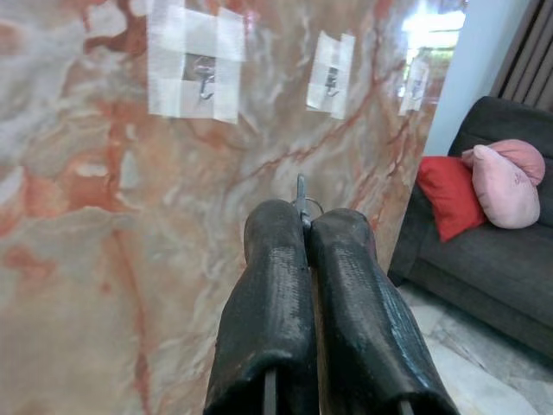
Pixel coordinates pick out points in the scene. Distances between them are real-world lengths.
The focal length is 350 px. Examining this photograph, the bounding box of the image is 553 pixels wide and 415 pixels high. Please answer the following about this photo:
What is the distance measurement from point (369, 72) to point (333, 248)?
511 mm

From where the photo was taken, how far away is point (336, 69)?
1.512 ft

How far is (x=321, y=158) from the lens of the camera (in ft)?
1.668

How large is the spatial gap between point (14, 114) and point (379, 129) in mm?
531

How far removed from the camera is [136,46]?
0.855ft

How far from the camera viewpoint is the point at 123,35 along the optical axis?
251 millimetres

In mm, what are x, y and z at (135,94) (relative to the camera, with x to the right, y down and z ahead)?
(-112, -87, 272)

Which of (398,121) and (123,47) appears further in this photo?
(398,121)

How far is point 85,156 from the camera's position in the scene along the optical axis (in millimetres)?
262

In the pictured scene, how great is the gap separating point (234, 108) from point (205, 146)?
0.049 meters

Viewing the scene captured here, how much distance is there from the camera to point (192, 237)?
37.1 cm

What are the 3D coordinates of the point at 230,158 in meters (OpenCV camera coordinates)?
(-0.052, -0.050, 0.373)

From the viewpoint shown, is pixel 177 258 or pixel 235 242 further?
pixel 235 242

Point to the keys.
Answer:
(301, 196)

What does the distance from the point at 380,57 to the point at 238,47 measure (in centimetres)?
29.2

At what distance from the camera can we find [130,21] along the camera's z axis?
0.823ft

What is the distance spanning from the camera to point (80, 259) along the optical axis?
0.287m

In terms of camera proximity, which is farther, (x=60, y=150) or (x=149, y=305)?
(x=149, y=305)
